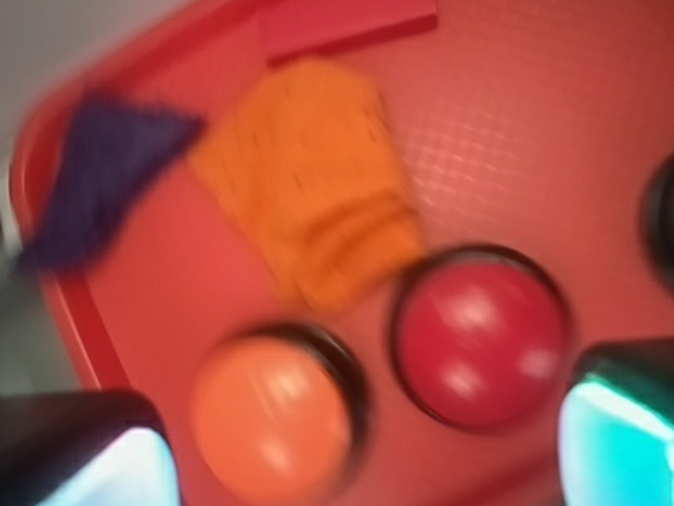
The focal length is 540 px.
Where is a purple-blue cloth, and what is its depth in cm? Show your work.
Location: (99, 180)
Endpoints: (16, 268), (151, 105)
Span in pixels = sqrt((151 - 16)^2 + (268 - 105)^2) = 212 px
Actual span ≈ 12.6 cm
Depth = focal length * actual span / span in pixels = 540 * 12.6 / 212 = 32.1 cm
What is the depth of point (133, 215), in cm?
30.0
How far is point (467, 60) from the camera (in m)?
0.28
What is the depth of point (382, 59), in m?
0.29
